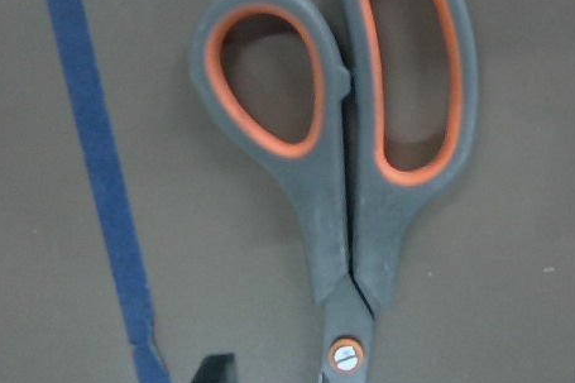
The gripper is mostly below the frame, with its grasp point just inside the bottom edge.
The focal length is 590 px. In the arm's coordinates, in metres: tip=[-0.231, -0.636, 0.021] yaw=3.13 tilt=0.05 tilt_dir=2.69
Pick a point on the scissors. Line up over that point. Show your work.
Scissors: at (353, 273)
Going straight down, the gripper lands at: (398, 331)
Error right in the picture ≈ -0.014 m
Error up in the picture ≈ 0.022 m
Picture right, in the arm's axes = (cos(yaw), sin(yaw)) = (cos(3.13), sin(3.13)) = (-1.000, 0.012)
Picture up, in the arm's axes = (-sin(yaw), cos(yaw)) = (-0.012, -1.000)
Move = error right · picture right + error up · picture up = -0.014 · (-1.000, 0.012) + 0.022 · (-0.012, -1.000) = (0.014, -0.022) m
Target = tip + move = (-0.231, -0.636) + (0.014, -0.022) = (-0.217, -0.658) m
Distance to move = √(0.014² + (-0.022)²) = 0.026 m
Lined up before moving (within 0.02 m)? 0.026 ≥ 0.02, so no
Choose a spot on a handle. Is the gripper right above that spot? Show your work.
Handle: at (389, 195)
Going straight down, the gripper lands at: (398, 331)
Error right in the picture ≈ -0.003 m
Error up in the picture ≈ 0.046 m
Picture right, in the arm's axes = (cos(yaw), sin(yaw)) = (cos(3.13), sin(3.13)) = (-1.000, 0.012)
Picture up, in the arm's axes = (-sin(yaw), cos(yaw)) = (-0.012, -1.000)
Move = error right · picture right + error up · picture up = -0.003 · (-1.000, 0.012) + 0.046 · (-0.012, -1.000) = (0.002, -0.046) m
Target = tip + move = (-0.231, -0.636) + (0.002, -0.046) = (-0.229, -0.682) m
Distance to move = √(0.002² + (-0.046)²) = 0.046 m
Lined up (within 0.02 m)? 0.046 ≥ 0.02, so no
